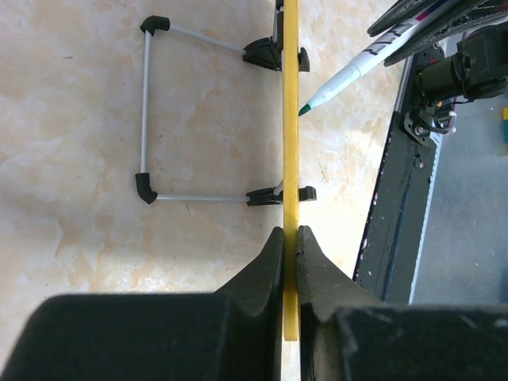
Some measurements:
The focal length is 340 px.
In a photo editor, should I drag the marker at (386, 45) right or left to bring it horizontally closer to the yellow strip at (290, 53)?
Left
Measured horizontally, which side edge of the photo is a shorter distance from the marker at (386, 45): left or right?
Right
